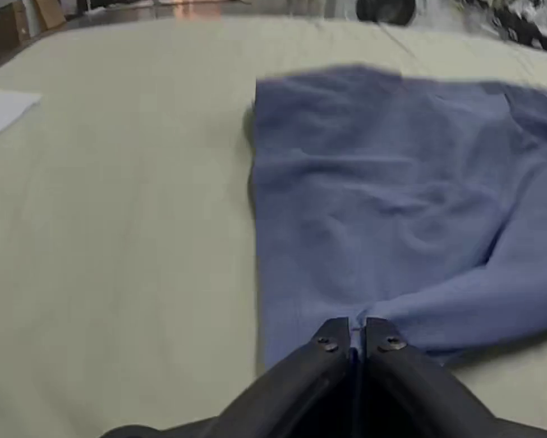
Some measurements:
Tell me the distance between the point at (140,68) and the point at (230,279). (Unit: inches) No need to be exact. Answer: around 16 in
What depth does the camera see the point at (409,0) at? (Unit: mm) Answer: around 1387 mm
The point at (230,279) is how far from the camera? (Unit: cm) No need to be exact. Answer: around 20 cm
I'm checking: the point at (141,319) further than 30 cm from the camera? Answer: no
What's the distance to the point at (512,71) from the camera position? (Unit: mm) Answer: around 480 mm
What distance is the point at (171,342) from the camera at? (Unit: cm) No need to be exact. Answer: around 17 cm
